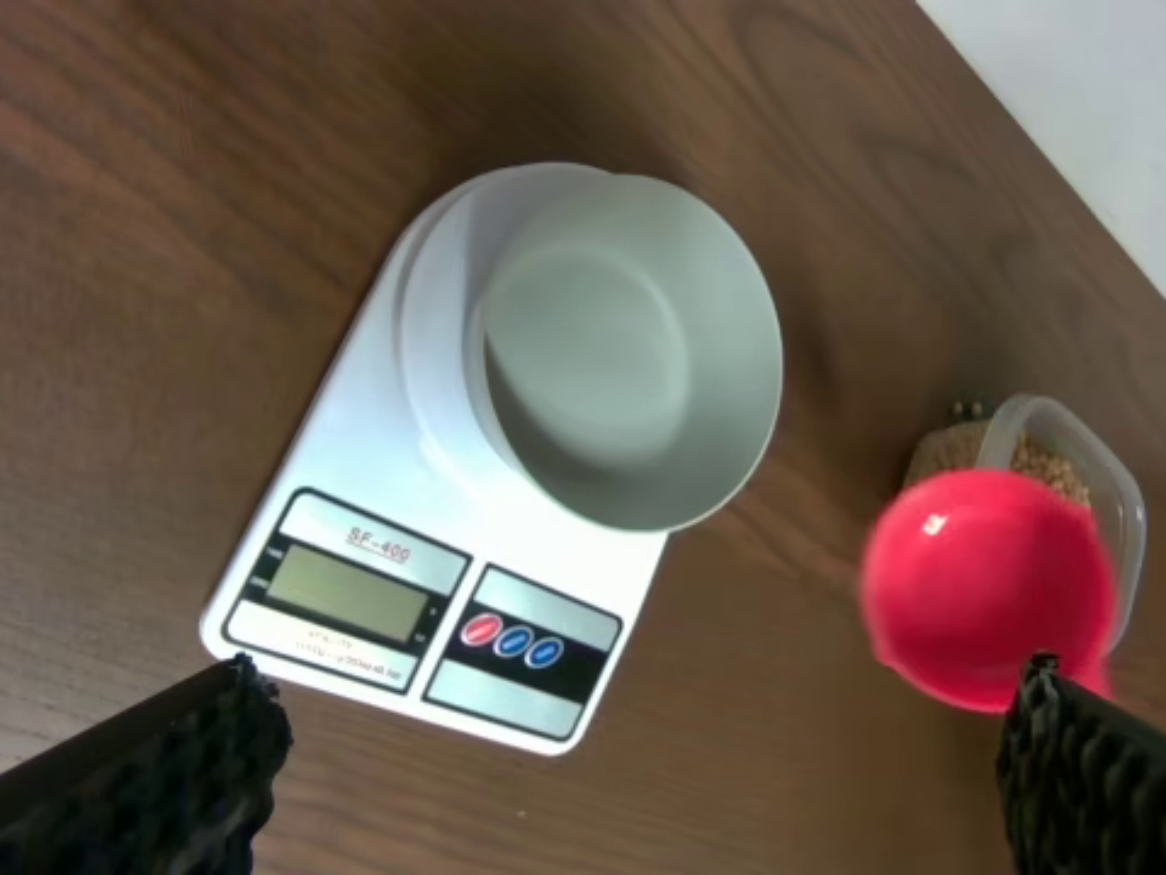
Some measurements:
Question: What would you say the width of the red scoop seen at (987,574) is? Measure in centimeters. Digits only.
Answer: 6

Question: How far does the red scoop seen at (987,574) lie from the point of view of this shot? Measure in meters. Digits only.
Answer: 0.22

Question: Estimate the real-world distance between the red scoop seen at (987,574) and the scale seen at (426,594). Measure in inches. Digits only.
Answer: 7

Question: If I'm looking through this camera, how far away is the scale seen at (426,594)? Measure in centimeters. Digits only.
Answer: 29

